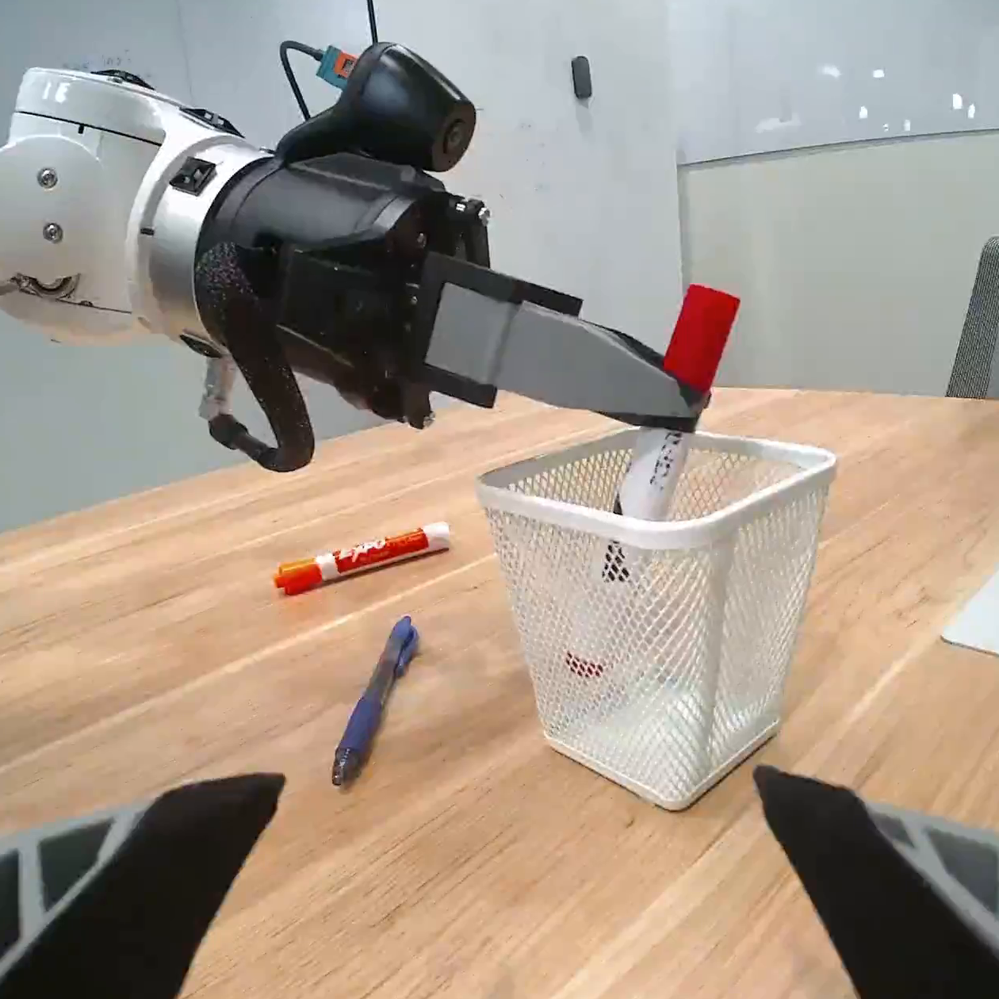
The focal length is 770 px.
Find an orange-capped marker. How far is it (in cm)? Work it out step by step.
Position in the image: (365, 556)
Endpoints: (275, 583), (449, 534)
Apparent span = √((449 - 275)² + (583 - 534)²) = 181 px
Real span ≈ 11.9 cm
Distance from the camera = focal length · real span / apparent span = 770 · 11.9 / 181 = 50.6 cm
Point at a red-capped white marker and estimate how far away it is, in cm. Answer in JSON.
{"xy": [700, 342], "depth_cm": 23.0}
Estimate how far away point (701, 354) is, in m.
0.23
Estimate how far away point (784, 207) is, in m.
2.56
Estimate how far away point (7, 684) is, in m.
0.41
